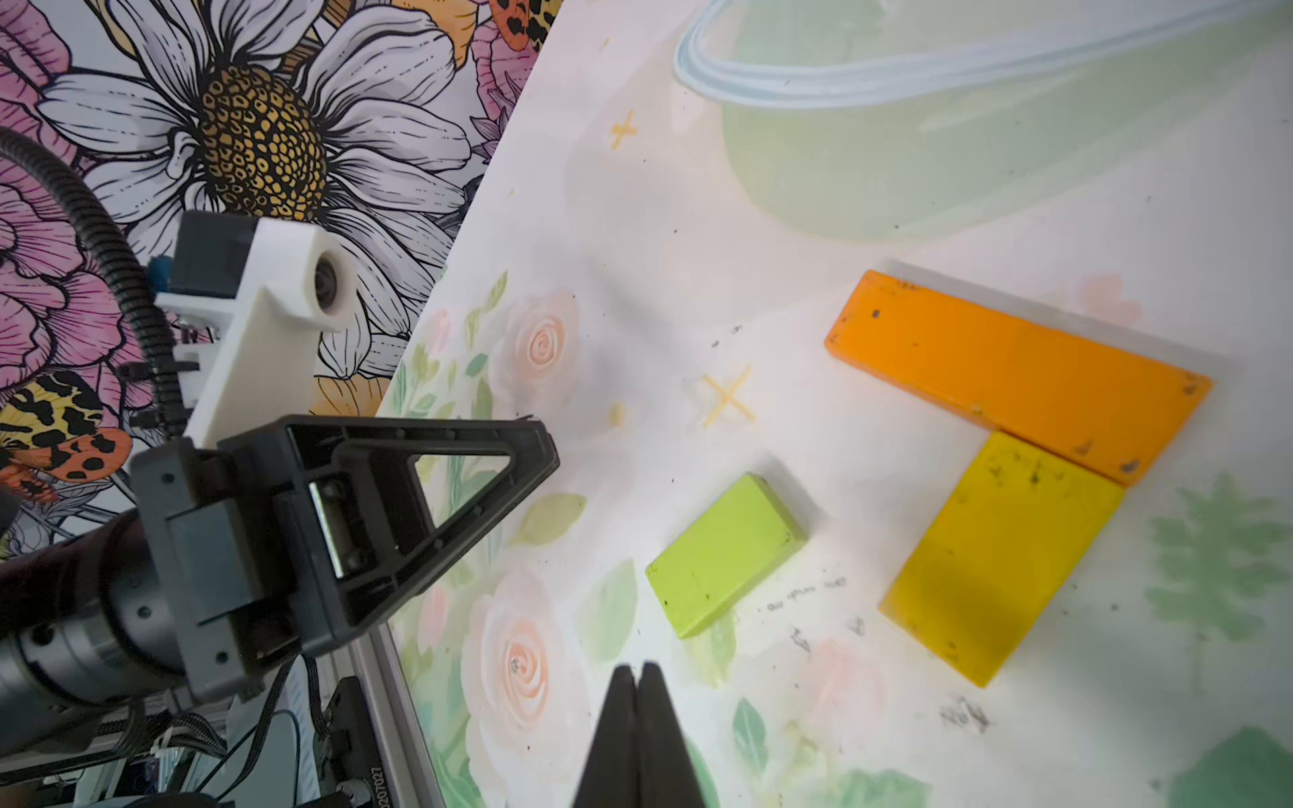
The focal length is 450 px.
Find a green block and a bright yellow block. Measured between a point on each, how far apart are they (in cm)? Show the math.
Green block: pixel (747, 534), depth ≈ 16.7 cm
Bright yellow block: pixel (1021, 520), depth ≈ 11.9 cm
Offset in the image plane ≈ 6.2 cm
Depth offset = 16.7 - 11.9 = 4.8 cm
Total distance = √(offset in the image plane² + depth offset²) = √(6.2² + 4.8²) = 7.8 cm
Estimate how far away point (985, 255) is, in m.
0.147
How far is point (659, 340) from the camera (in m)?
0.226
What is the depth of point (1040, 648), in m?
0.124
